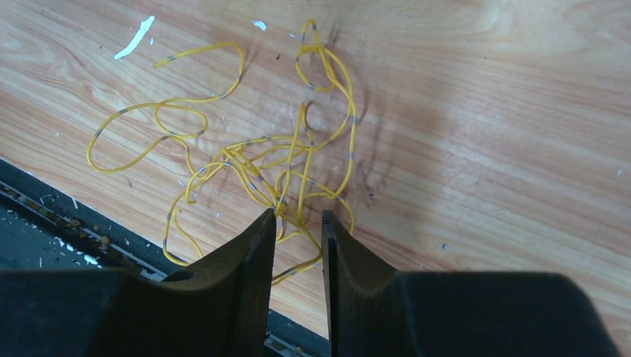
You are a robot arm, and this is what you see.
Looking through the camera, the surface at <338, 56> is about 0.135m away.
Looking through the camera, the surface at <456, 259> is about 0.141m away.
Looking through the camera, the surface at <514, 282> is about 0.033m away.
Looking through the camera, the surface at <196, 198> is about 0.176m away.
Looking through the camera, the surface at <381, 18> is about 0.127m away.
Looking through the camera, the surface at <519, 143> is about 0.123m away.
